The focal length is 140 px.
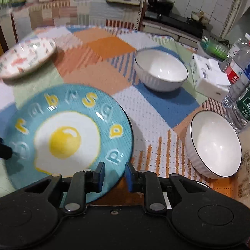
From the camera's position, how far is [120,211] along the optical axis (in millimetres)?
54

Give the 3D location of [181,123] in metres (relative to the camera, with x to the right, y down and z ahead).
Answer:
(0.114, -0.003, 0.273)

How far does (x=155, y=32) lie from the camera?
1.06 m

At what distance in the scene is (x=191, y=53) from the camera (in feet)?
1.54

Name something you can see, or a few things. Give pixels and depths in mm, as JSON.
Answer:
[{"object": "white tissue box", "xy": [210, 76], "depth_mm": 306}, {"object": "pink-patterned plate", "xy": [26, 57], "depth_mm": 326}, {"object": "blue plate", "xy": [66, 138], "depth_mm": 208}]

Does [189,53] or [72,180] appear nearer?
[72,180]

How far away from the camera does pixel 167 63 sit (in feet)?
1.02

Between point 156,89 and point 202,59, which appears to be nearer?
point 156,89

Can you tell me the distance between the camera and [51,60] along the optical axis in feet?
1.09

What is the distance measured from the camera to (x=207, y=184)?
212mm

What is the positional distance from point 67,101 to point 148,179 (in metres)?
0.20

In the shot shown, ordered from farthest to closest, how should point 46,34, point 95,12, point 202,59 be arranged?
point 95,12 > point 46,34 > point 202,59

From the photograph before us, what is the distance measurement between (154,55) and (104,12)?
1.04 metres

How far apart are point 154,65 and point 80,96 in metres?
0.19

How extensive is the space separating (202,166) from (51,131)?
9.22 inches

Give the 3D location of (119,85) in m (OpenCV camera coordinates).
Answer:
(-0.012, -0.087, 0.306)

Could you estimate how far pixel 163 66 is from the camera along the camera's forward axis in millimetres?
317

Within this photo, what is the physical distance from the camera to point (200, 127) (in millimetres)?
236
